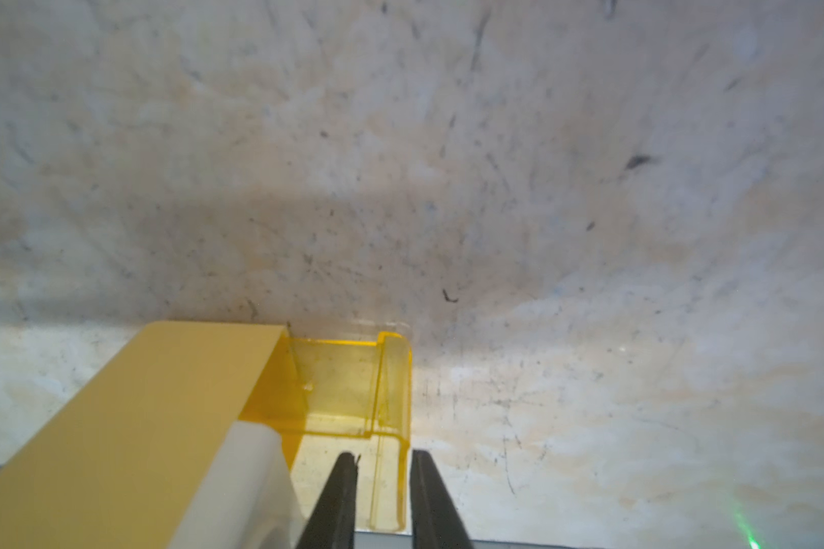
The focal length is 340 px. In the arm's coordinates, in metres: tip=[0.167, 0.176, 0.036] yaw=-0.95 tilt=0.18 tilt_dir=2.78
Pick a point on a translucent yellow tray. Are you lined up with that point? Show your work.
Translucent yellow tray: pixel (332, 394)
Going straight down, the gripper lands at: (395, 401)
Error right in the picture ≈ -0.023 m
Error up in the picture ≈ -0.006 m (measured parallel to the ground, though from here the point appears above the landing spot)
Picture right, in the arm's axes = (cos(yaw), sin(yaw)) = (cos(-0.95), sin(-0.95)) = (0.582, -0.813)
Picture up, in the arm's axes = (-sin(yaw), cos(yaw)) = (0.813, 0.582)
Move = error right * picture right + error up * picture up = -0.023 * (0.582, -0.813) + (-0.006) * (0.813, 0.582) = (-0.018, 0.015) m
Target = tip + move = (0.167, 0.176) + (-0.018, 0.015) = (0.149, 0.191) m
Distance to move = sqrt((-0.018)^2 + 0.015^2) = 0.023 m
Lined up (within 0.02 m)? 0.023 >= 0.02, so no
